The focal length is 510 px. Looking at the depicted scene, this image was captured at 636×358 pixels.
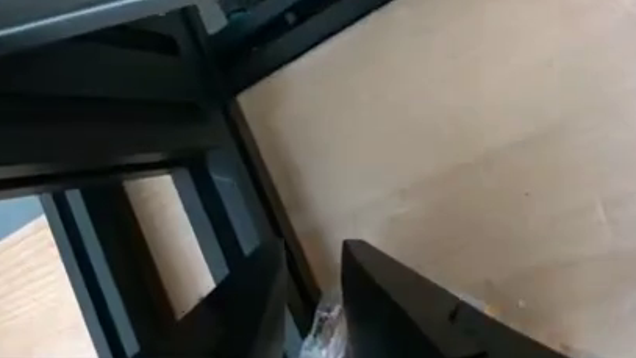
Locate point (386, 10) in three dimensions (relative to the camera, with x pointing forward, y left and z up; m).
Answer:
(0.137, -0.018, 0.045)

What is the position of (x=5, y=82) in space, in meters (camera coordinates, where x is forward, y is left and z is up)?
(0.081, 0.054, 0.017)

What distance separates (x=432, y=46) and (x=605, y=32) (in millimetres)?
38

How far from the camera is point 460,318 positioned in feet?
0.23

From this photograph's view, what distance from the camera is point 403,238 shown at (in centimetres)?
14.2

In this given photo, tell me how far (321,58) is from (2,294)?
16.6 centimetres

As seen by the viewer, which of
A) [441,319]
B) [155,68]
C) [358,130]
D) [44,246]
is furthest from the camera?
[44,246]

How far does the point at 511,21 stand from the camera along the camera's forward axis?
127 millimetres

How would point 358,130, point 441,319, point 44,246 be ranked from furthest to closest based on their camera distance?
point 44,246 > point 358,130 > point 441,319

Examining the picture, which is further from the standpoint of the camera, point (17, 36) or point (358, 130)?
point (358, 130)

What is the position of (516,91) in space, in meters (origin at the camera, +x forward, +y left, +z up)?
(0.128, -0.048, 0.021)

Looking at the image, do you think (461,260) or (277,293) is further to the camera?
(461,260)

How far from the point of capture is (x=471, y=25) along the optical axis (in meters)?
0.13

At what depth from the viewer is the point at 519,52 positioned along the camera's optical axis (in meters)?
0.13

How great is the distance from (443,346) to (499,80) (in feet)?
0.28

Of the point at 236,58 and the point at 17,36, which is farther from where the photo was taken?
the point at 236,58

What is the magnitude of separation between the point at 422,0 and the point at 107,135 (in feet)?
0.28

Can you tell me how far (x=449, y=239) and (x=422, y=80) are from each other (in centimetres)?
4.2

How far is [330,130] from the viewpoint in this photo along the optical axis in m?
0.15

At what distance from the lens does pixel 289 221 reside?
154 millimetres

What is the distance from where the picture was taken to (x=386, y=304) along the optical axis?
0.258 feet

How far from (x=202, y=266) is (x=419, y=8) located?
10.0 cm

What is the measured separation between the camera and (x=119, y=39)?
11.1 cm
